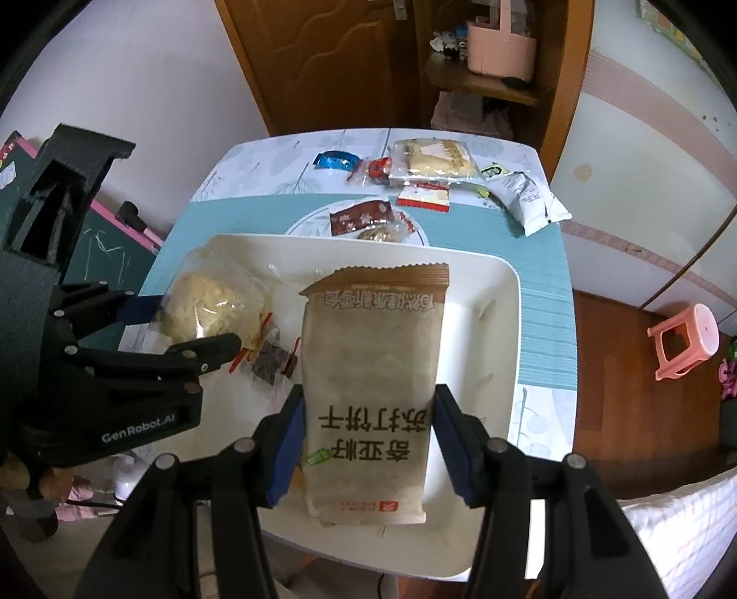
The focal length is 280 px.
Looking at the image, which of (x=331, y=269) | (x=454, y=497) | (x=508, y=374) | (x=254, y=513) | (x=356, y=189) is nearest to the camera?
(x=254, y=513)

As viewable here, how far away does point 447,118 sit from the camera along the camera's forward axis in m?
0.759

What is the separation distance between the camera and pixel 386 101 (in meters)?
1.029

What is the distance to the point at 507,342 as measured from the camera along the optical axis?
0.203 meters

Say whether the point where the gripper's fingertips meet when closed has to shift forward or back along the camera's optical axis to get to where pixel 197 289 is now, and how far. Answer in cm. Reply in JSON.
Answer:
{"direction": "forward", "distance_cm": 2.0}

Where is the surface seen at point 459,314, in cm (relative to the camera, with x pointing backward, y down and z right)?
(-28.2, -0.3, 9.4)

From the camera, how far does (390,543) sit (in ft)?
0.556

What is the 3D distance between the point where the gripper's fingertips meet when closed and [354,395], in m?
0.029

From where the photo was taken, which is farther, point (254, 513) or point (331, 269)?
point (331, 269)

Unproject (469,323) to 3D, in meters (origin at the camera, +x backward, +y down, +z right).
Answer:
(-0.278, 0.006, 0.103)

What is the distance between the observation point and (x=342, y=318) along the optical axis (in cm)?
10.4

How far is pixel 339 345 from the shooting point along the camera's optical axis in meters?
0.103

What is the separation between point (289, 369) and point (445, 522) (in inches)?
8.44

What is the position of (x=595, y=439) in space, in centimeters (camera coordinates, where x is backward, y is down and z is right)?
(-71.9, 45.3, 84.1)

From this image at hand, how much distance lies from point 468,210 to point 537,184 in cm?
10.3

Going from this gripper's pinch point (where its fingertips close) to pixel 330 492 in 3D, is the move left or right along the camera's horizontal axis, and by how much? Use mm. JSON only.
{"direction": "left", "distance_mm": 18}

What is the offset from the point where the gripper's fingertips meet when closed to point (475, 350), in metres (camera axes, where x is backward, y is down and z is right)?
(-0.135, -0.004, 0.104)

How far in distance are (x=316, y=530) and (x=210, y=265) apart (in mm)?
209

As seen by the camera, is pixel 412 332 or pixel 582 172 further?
pixel 582 172

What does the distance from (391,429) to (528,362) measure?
0.220 metres

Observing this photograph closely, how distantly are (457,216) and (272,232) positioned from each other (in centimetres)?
25.7

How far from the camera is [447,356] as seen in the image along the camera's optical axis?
0.888 ft

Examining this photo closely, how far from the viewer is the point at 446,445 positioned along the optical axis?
0.292ft

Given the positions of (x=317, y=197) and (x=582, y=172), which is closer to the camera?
(x=317, y=197)

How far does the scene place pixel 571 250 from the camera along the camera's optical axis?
30.50 inches

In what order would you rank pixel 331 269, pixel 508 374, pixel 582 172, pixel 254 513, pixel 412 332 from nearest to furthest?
pixel 254 513 < pixel 412 332 < pixel 508 374 < pixel 331 269 < pixel 582 172

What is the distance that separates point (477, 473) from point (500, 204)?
0.375m
